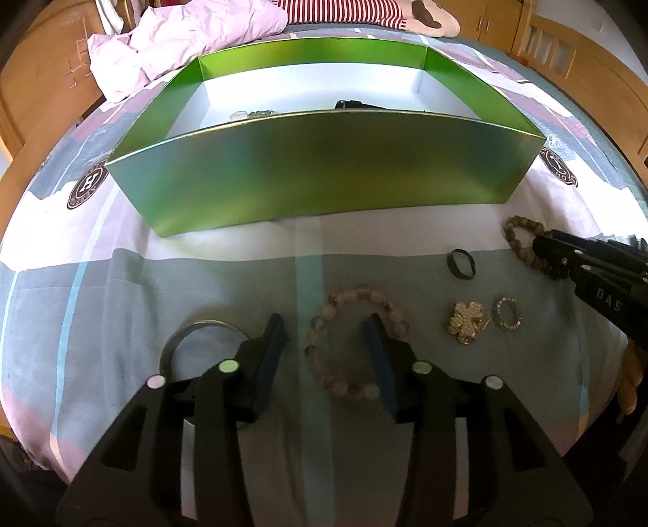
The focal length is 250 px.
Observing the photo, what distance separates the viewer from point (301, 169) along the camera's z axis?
0.12 metres

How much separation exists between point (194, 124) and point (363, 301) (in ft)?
0.76

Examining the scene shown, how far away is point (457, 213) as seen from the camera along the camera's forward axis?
0.520 ft

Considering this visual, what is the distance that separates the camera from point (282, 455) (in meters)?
0.09

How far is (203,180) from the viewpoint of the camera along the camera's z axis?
4.49 inches

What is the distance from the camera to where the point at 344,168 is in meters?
0.12

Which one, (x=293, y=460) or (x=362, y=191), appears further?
(x=362, y=191)

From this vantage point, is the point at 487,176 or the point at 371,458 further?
the point at 487,176

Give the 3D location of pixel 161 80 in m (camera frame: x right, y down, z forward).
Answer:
(-0.350, -0.381, 0.346)

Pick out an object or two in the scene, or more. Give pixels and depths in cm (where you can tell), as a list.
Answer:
- crumpled pink quilt (182,36)
- silver bangle (182,337)
- pink bead bracelet (356,289)
- green box (324,183): 13.1 cm

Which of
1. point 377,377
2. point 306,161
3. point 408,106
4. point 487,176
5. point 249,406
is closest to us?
point 249,406

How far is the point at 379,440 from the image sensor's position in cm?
9.3

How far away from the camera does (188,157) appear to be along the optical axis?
10.0 cm

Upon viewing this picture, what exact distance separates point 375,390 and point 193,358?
0.10m

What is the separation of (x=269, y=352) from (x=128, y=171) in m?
0.12

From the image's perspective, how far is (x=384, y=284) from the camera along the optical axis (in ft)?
0.44

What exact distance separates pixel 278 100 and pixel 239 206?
18.0 cm

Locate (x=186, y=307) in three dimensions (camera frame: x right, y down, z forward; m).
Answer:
(-0.078, 0.028, 0.125)
